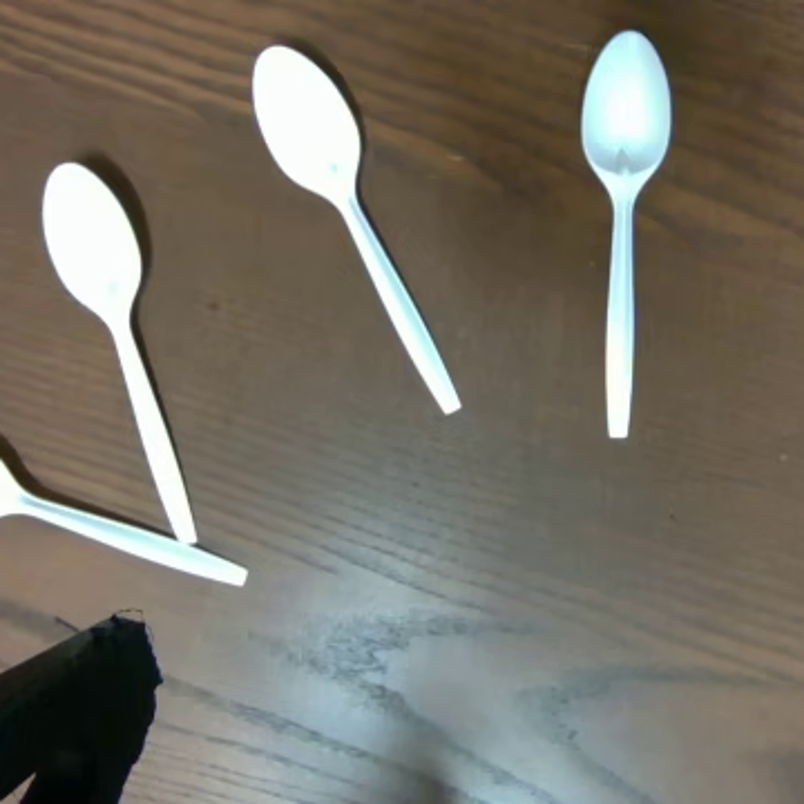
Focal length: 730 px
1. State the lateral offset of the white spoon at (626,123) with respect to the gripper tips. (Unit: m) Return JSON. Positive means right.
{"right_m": 0.059}
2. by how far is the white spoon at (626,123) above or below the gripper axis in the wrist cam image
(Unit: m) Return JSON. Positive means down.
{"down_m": -0.044}
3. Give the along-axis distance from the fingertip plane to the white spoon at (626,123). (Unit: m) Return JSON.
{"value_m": 0.254}
